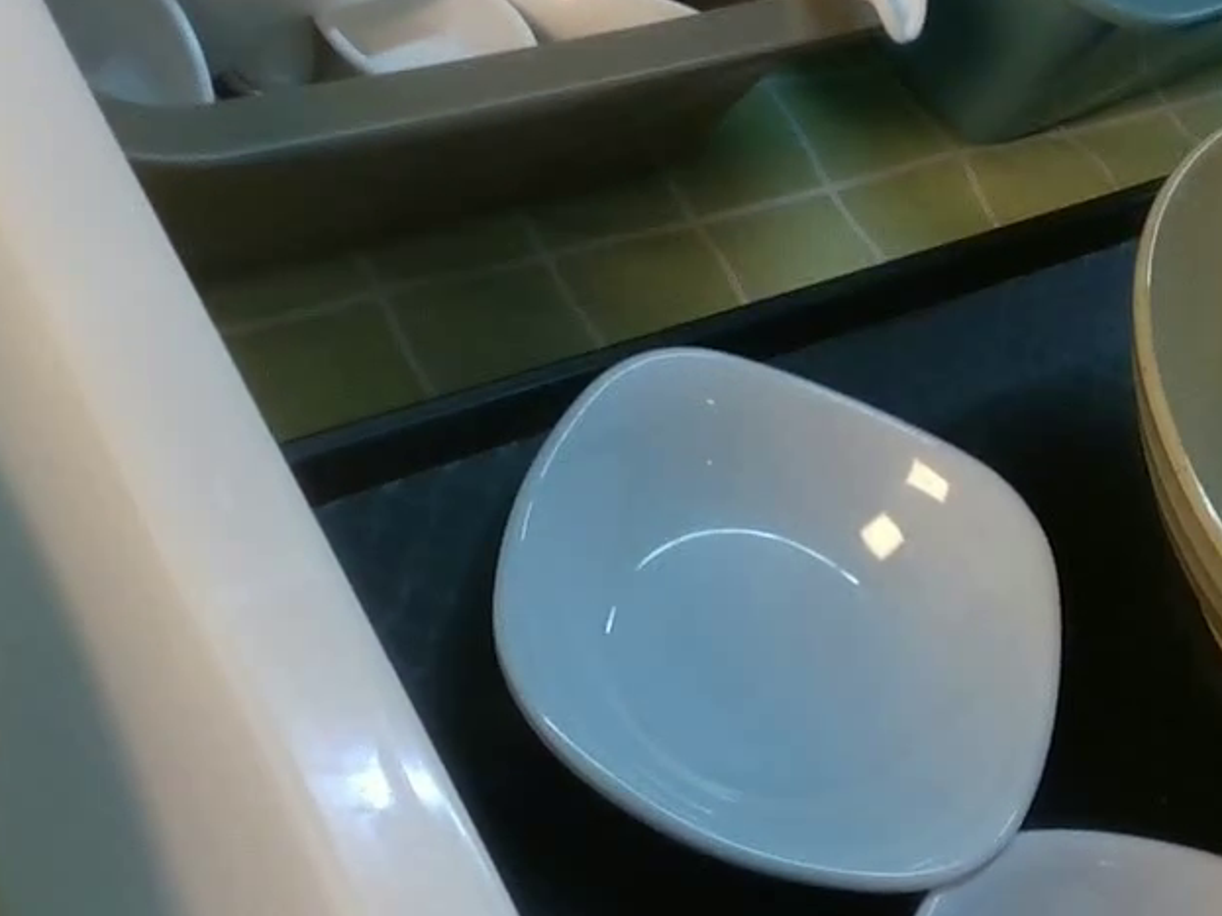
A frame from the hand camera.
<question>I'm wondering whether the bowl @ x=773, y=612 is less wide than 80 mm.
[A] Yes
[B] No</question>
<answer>B</answer>
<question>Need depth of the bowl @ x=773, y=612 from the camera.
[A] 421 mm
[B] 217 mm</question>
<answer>A</answer>
